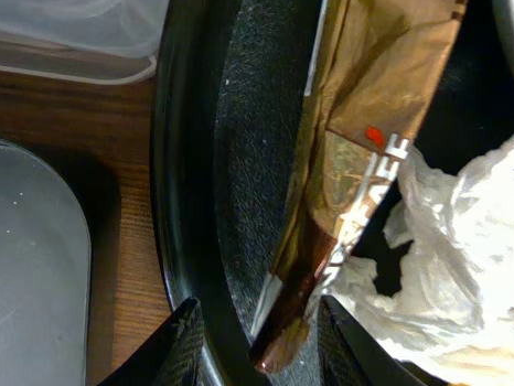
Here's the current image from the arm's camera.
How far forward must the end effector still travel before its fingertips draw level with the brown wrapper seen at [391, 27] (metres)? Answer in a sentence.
Looking down the gripper's axis, the fingertips are behind the brown wrapper seen at [391, 27] by 0.029 metres.
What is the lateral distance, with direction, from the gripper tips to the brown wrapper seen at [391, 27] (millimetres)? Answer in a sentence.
The lateral offset of the brown wrapper seen at [391, 27] from the gripper fingertips is 33 millimetres to the right.
